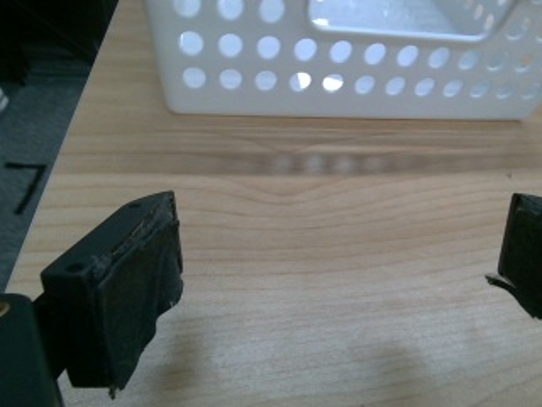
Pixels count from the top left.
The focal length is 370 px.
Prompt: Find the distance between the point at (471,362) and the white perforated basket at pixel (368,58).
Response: The distance separating the point at (471,362) and the white perforated basket at pixel (368,58) is roughly 12.3 centimetres.

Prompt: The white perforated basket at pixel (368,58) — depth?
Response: Judging by eye, the white perforated basket at pixel (368,58) is 15.5 centimetres from the camera.

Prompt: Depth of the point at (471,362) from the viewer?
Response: The point at (471,362) sits 11.3 centimetres from the camera.

